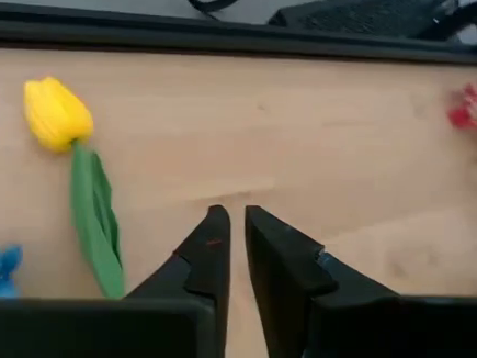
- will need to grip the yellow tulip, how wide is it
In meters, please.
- approximately 0.033 meters
